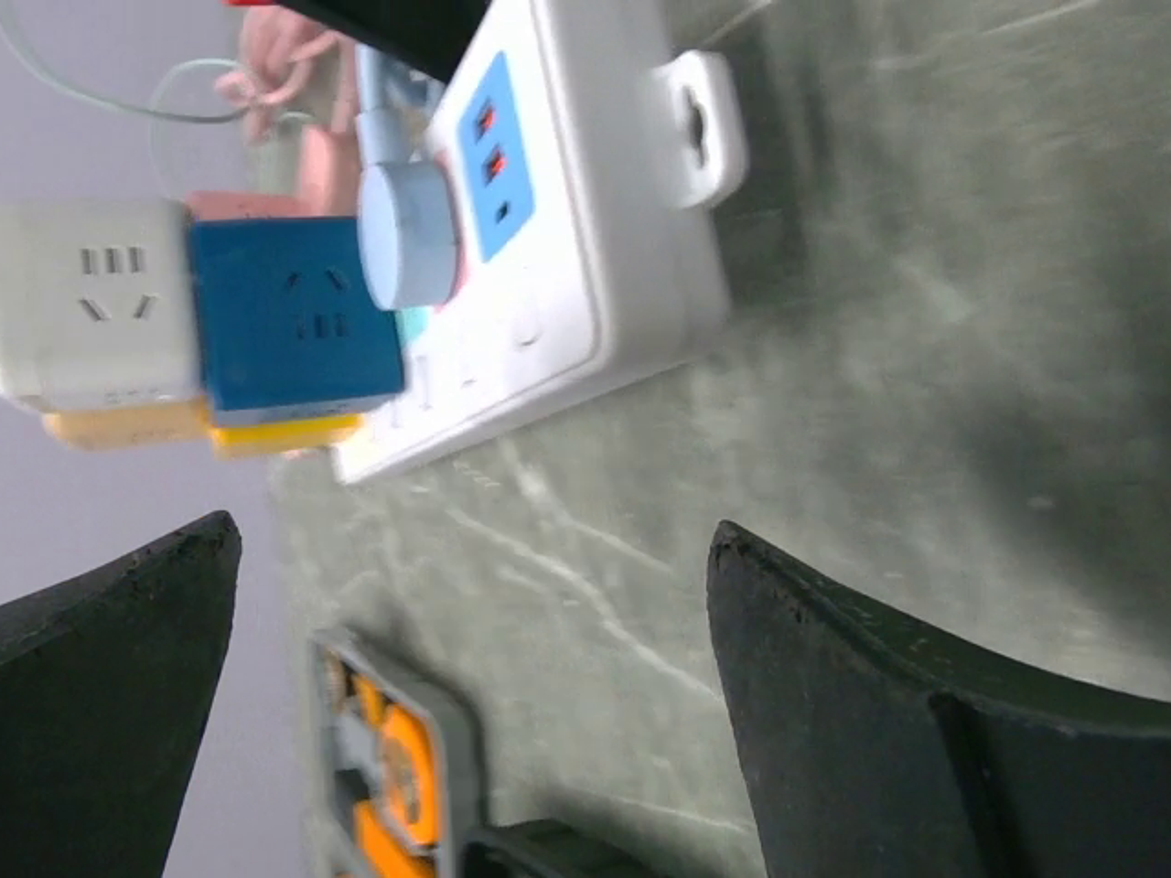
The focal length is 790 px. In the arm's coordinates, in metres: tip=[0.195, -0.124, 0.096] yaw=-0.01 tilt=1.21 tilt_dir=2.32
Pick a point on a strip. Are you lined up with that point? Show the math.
Strip: pixel (591, 202)
Where the gripper would land if lowered straight down: (801, 494)
Offset right in the image ≈ 0.010 m (as if seen from straight overhead; perspective puts the point's pixel left of the landing spot)
Offset up in the image ≈ 0.061 m
Image right, in the arm's axes = (cos(yaw), sin(yaw)) = (cos(-0.01), sin(-0.01)) = (1.000, -0.010)
Image up, in the arm's axes = (-sin(yaw), cos(yaw)) = (0.010, 1.000)
Move = offset right × image right + offset up × image up = 0.010 × (1.000, -0.010) + 0.061 × (0.010, 1.000) = (0.011, 0.061) m
Goal = tip + move = (0.195, -0.124) + (0.011, 0.061) = (0.206, -0.063) m
Length of the move = √(0.011² + 0.061²) = 0.062 m
Lined up (within 0.02 m)? 0.062 ≥ 0.02, so no
